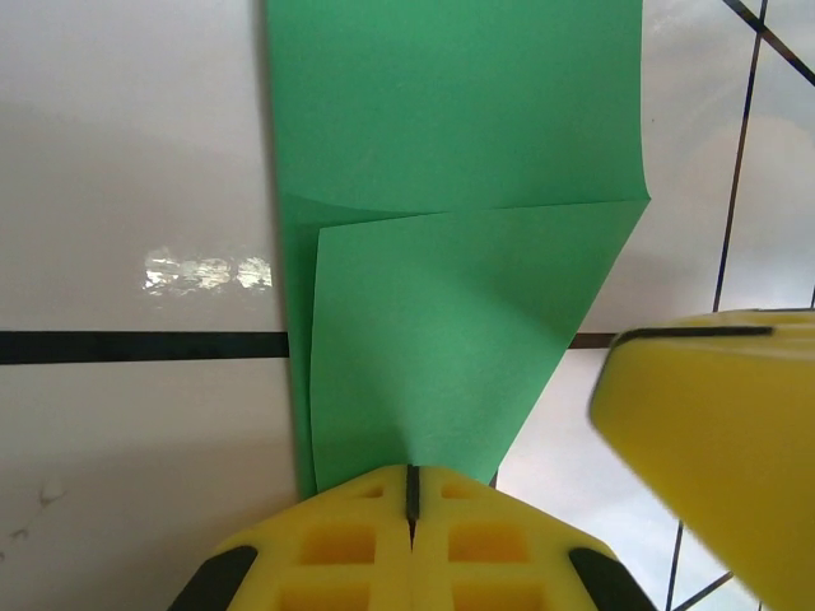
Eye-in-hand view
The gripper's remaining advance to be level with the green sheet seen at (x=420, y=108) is 2 centimetres.
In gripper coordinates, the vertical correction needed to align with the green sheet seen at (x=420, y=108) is 6 centimetres up.
